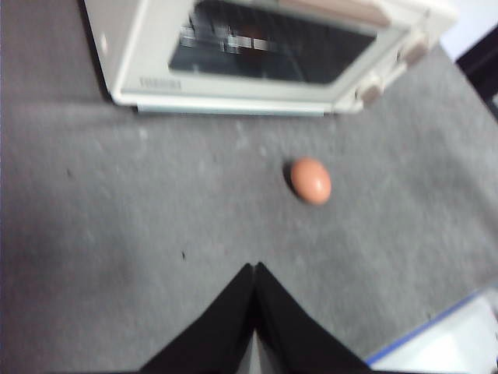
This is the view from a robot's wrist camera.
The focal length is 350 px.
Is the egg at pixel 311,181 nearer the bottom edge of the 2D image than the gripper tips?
nope

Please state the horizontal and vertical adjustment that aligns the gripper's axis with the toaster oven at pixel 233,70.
left 2.3 cm, up 5.6 cm

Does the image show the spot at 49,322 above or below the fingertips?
below

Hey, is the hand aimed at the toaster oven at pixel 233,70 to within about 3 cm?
nope

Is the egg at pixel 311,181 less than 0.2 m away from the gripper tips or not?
nope

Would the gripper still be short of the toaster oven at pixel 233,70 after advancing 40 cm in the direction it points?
nope

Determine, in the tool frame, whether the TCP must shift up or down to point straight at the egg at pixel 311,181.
down

